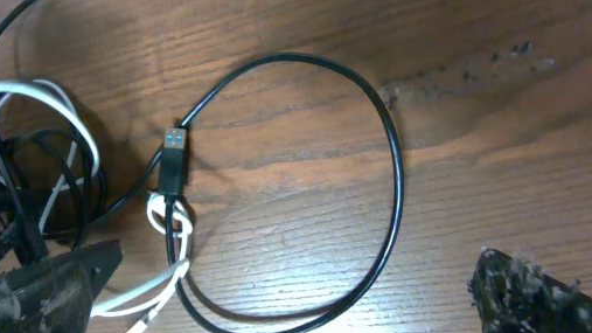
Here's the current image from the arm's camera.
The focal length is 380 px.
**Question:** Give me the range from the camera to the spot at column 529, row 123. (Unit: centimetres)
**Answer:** Approximately 19.0cm

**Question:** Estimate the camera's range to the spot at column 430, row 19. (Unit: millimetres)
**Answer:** Approximately 198mm

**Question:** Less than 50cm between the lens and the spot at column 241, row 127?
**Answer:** Yes

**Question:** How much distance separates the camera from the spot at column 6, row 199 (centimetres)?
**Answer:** Approximately 22.3cm

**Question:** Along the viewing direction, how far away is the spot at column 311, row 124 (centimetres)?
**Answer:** Approximately 21.3cm

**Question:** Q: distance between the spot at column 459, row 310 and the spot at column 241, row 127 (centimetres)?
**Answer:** Approximately 15.2cm

